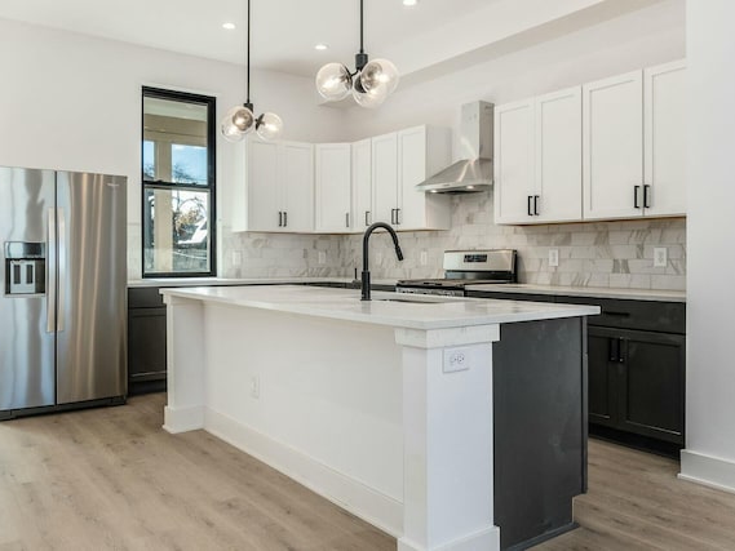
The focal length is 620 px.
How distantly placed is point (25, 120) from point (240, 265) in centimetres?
223

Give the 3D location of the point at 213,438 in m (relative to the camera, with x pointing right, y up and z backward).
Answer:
(-0.93, -0.99, -3.72)

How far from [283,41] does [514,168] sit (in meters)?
2.35

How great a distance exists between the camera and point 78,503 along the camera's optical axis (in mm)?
2701

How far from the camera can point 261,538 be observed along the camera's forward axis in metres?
2.37

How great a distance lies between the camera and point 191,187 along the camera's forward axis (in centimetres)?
579

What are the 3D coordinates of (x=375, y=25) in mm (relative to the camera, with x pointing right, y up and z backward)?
(62, 2033, -4999)

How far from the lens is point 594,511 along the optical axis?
2.67m

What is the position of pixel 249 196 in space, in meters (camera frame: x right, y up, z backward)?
(-1.11, 0.74, -5.79)

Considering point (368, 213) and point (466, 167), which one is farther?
point (368, 213)

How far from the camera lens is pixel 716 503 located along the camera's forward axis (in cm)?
277

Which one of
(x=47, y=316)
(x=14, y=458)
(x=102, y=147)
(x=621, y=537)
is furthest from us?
(x=102, y=147)

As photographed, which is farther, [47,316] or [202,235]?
[202,235]

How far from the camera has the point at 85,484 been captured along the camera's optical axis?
2.94 meters

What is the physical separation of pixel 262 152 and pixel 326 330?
11.3ft

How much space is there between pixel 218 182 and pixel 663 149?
389cm

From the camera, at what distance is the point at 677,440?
3273mm

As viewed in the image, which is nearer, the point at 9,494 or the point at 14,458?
the point at 9,494

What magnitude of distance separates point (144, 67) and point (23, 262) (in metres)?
2.17

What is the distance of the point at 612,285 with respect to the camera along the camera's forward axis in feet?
13.9

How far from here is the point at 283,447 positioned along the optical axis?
315 cm

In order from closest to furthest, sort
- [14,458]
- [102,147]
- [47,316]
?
1. [14,458]
2. [47,316]
3. [102,147]

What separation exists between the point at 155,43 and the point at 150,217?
152 centimetres
